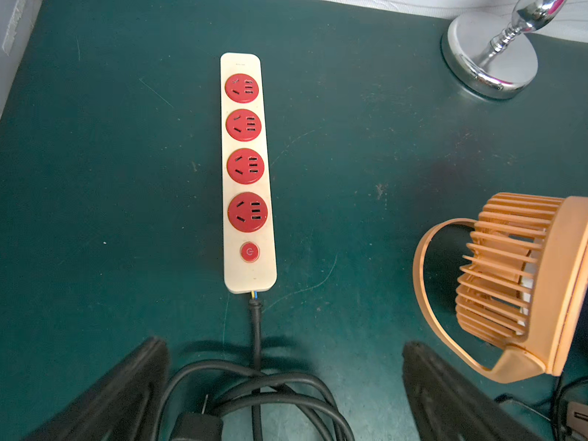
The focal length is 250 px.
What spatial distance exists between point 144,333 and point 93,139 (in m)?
0.190

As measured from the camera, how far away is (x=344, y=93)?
322 millimetres

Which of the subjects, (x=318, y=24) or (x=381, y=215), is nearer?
(x=381, y=215)

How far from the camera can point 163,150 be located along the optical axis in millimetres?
256

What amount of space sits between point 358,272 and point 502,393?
17.4 cm

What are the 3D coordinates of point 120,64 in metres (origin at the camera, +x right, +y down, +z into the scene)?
(-0.201, -0.169, 0.274)

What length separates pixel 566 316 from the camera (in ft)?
0.529

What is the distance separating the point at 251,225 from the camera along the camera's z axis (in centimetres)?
22.0

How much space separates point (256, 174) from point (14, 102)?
260mm

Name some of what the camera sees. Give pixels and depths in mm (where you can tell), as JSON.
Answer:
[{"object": "dark green mat", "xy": [89, 192], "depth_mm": 230}, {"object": "power strip", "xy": [246, 172], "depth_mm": 231}, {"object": "power symbol", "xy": [250, 253], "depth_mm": 215}, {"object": "coiled black cord", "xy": [256, 384]}]

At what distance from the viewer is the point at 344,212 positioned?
0.899ft

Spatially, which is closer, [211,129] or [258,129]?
[258,129]

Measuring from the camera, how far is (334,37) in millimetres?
347

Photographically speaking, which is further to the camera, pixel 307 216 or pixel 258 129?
pixel 307 216

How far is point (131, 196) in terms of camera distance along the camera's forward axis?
0.776ft

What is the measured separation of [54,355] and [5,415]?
0.042 m

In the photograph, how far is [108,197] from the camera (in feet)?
0.762

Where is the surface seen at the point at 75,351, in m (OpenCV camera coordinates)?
(-0.176, 0.099, 0.195)
